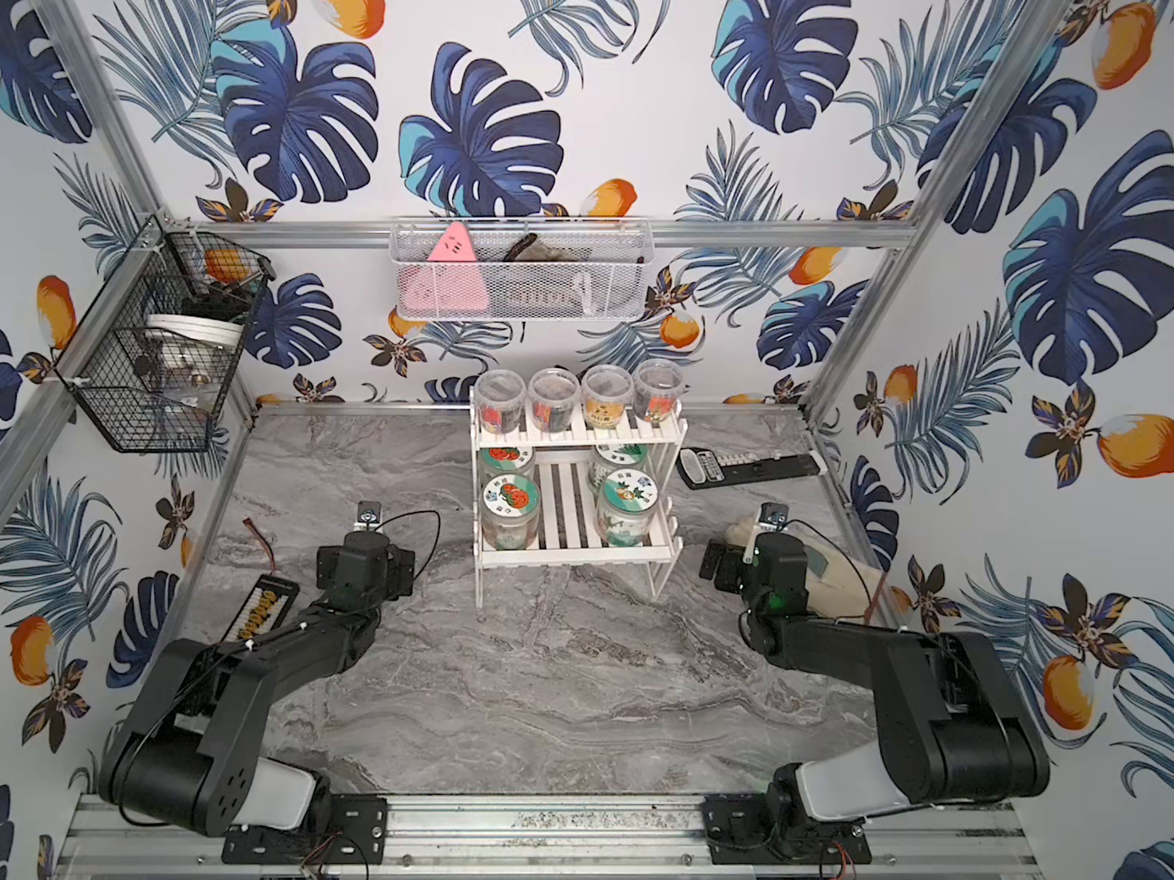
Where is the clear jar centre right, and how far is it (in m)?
(660, 385), 0.798 m
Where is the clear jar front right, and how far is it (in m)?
(608, 390), 0.794 m
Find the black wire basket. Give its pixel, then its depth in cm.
(171, 358), 92.6 cm
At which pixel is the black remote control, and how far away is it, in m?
(696, 467), 1.145 m
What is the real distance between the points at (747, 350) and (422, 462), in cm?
67.3
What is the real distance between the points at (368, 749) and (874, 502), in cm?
96.7
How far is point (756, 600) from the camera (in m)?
0.75
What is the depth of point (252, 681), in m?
0.46
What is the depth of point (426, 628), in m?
0.94
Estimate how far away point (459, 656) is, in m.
0.91
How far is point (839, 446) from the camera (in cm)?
121.0
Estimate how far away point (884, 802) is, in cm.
53.0
